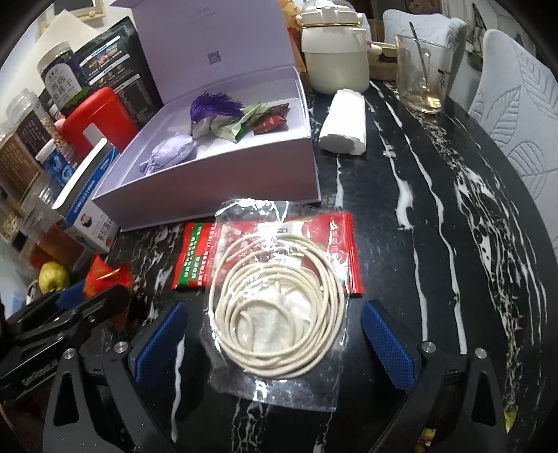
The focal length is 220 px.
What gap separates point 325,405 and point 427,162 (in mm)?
214

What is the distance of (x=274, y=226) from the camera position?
0.144m

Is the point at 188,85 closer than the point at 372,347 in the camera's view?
No

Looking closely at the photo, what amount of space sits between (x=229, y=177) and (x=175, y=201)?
0.182 ft

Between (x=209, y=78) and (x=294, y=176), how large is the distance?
25.1 cm

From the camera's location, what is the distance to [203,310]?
0.135 meters

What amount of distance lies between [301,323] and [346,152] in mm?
157

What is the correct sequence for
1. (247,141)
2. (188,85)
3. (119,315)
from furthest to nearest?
(188,85) → (247,141) → (119,315)

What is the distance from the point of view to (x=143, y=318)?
0.141 m

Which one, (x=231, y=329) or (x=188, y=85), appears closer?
(x=231, y=329)

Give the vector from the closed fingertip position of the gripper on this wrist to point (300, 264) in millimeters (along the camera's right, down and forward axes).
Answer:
(13, -22, -11)

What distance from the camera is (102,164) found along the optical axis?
0.180 m

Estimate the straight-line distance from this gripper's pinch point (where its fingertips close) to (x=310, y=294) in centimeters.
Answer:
3.0

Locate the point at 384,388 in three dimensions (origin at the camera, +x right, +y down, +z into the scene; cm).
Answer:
(6.0, 8.2, 8.5)

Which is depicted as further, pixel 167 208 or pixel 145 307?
pixel 167 208

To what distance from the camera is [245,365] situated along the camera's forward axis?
0.094 metres

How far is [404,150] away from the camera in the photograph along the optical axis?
174mm

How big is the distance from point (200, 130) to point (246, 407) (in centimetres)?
27.7

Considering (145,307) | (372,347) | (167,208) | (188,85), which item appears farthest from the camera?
(188,85)

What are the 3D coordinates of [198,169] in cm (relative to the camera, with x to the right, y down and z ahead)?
(-5.2, -4.7, 13.7)

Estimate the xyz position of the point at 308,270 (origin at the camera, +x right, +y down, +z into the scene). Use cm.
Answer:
(1.8, 1.8, 11.3)

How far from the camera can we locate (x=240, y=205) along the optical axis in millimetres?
151

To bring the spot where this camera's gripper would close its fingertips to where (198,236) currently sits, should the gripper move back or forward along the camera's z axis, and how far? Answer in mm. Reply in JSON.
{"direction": "forward", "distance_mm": 29}

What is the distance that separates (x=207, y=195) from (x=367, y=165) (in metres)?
0.139

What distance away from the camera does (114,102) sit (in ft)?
0.628

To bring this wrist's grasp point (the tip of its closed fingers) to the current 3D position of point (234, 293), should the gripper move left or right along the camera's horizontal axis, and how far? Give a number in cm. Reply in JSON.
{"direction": "left", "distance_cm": 2.2}

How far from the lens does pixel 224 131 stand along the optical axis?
0.784 feet
